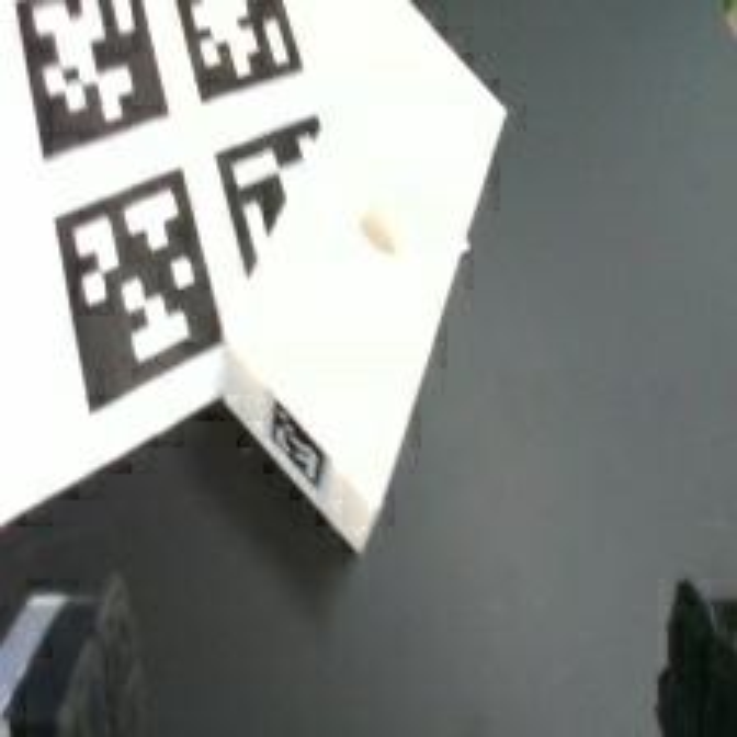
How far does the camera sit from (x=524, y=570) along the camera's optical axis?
0.669 feet

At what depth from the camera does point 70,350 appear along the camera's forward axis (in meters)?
0.18

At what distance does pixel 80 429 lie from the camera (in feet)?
0.58

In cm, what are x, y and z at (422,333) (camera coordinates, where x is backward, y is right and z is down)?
(-18.6, 1.8, -0.6)

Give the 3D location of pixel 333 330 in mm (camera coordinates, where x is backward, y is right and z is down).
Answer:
(-177, -14, -6)

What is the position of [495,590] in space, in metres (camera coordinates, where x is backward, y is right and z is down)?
(-0.199, 0.046, 0.049)

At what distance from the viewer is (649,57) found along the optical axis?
31.5 cm

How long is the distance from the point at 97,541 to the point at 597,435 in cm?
19.9

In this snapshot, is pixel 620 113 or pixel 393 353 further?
pixel 620 113

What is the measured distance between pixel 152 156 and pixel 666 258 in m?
0.25

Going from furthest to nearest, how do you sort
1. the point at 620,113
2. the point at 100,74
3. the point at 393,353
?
the point at 620,113 → the point at 100,74 → the point at 393,353

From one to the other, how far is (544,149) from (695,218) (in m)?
0.09

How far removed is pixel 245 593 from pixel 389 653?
51mm

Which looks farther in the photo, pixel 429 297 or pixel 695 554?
pixel 695 554

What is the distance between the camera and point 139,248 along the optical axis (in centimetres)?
20.0

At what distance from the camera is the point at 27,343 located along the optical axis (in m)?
0.18

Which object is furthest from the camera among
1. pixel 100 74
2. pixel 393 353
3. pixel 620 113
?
pixel 620 113

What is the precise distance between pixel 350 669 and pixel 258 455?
0.05 m

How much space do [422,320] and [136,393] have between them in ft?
0.34

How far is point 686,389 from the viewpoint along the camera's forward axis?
0.25m

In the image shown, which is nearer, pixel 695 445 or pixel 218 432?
pixel 218 432

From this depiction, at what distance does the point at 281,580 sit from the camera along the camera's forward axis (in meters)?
0.18

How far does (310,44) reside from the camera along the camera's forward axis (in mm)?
248
